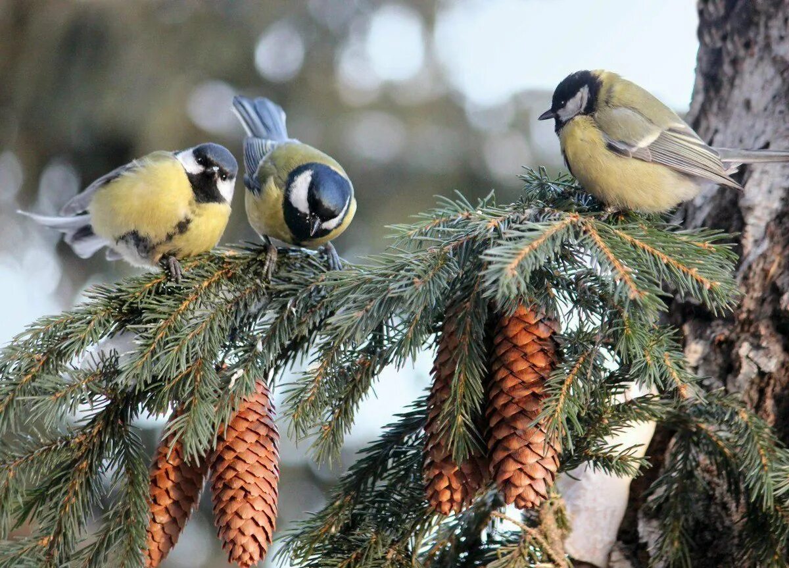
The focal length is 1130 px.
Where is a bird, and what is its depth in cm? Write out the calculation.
Pixel: (152, 208)
Edges: (18, 212), (234, 183)
Span in pixels = √((234 − 18)² + (212 − 183)²) = 218 px
Real span ≈ 14.5 cm
Depth = focal length × real span / span in pixels = 1130 × 14.5 / 218 = 75.2 cm
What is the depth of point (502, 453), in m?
0.522
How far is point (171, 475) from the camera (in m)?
0.564
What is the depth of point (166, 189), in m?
0.747
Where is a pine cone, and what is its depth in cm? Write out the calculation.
Pixel: (436, 453)
Edges: (447, 310), (450, 512)
Span in pixels = √((450 − 447)² + (512 − 310)²) = 202 px
Real span ≈ 9.6 cm
Depth = focal length × real span / span in pixels = 1130 × 9.6 / 202 = 53.7 cm
